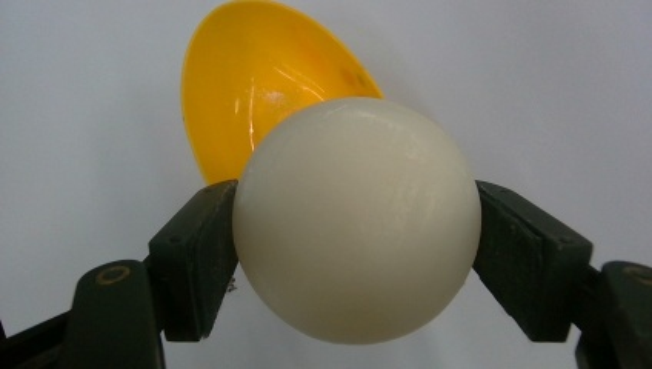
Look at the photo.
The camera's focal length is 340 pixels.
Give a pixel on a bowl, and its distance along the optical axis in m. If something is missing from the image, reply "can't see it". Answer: (254, 85), 0.154 metres
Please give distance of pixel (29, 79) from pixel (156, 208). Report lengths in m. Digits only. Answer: 0.114
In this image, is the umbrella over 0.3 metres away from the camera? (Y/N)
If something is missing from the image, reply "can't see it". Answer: can't see it
